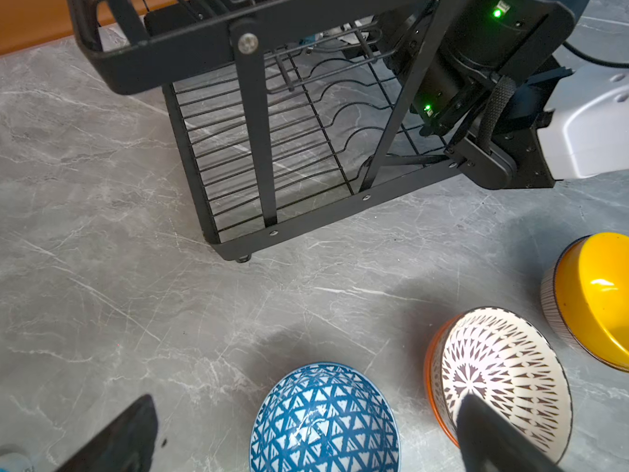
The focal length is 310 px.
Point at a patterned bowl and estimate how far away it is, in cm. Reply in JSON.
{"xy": [325, 443], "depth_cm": 27.9}
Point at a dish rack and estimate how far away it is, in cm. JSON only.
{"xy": [300, 141], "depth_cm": 38.0}
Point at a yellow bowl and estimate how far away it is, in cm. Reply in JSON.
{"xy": [618, 296], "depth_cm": 29.9}
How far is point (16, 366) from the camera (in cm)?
30.0
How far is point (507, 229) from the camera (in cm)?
35.7
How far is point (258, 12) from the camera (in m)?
0.110
